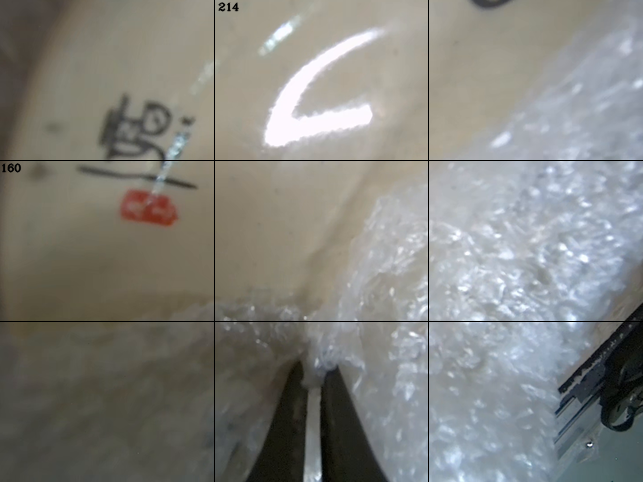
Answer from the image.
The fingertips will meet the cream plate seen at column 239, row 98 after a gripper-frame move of 2 centimeters to the left, 8 centimeters up and 0 centimeters forward.
